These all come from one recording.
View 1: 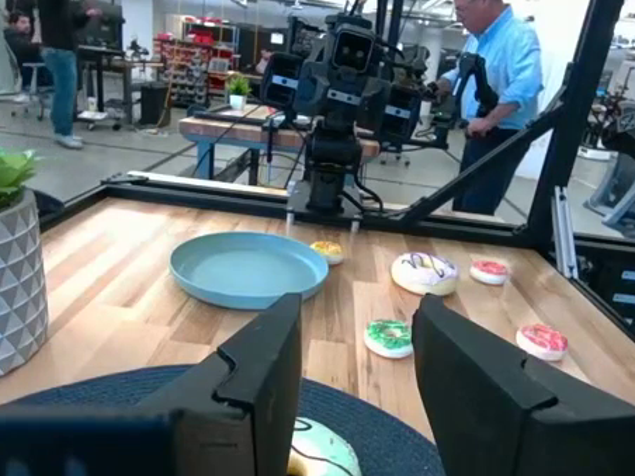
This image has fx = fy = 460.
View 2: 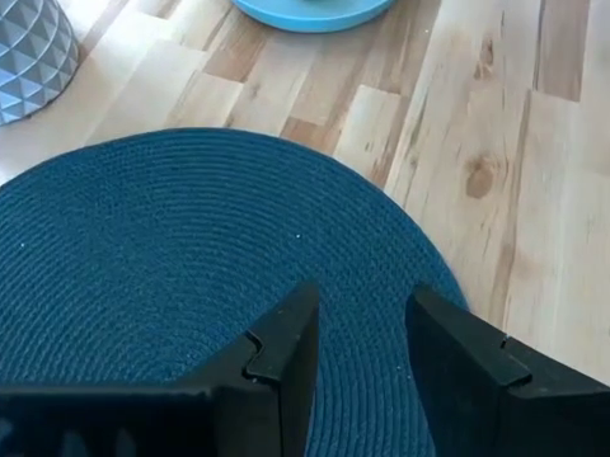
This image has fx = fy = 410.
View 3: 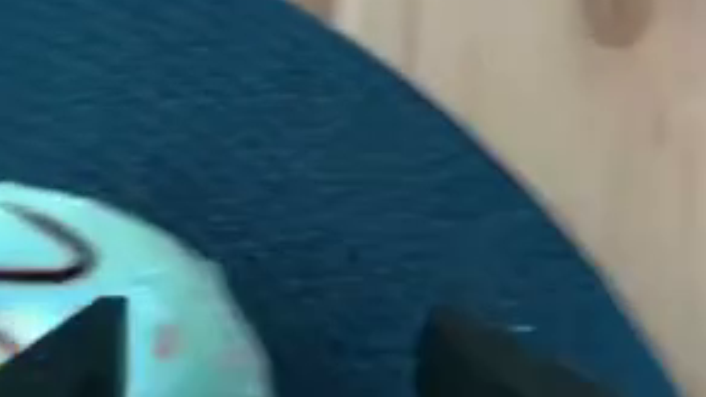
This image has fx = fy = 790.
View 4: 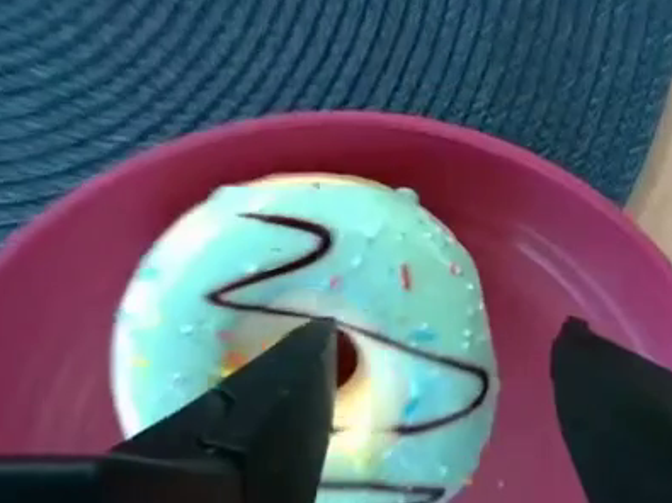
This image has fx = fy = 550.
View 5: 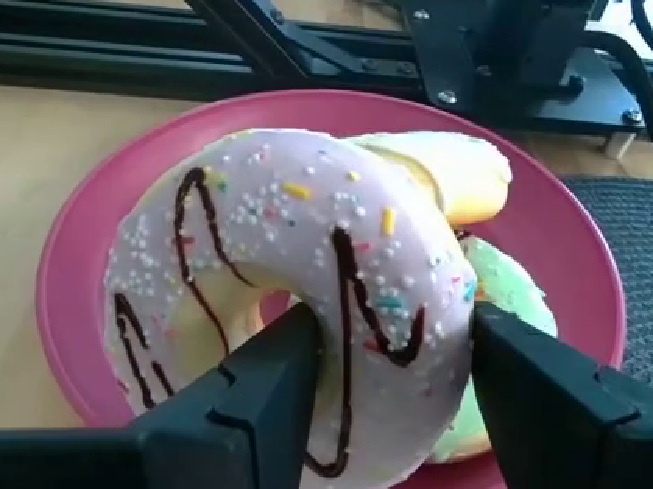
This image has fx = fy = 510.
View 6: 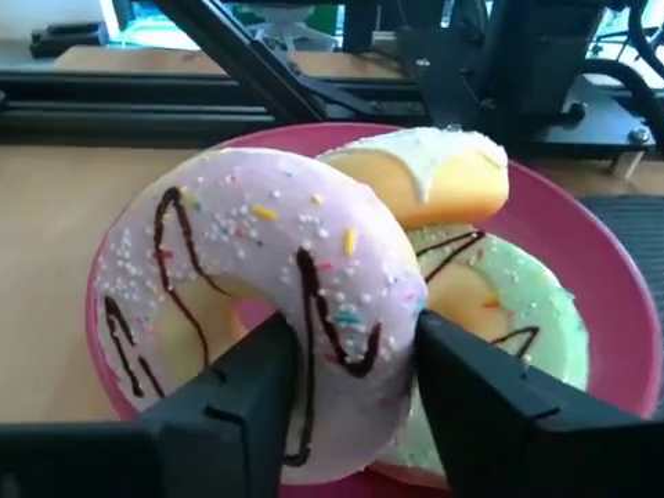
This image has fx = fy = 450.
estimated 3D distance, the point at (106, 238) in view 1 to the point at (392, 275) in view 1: 38.9 centimeters.
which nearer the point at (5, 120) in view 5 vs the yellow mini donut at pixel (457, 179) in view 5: The yellow mini donut at pixel (457, 179) in view 5.
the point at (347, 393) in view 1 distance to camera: 36.4 centimeters.
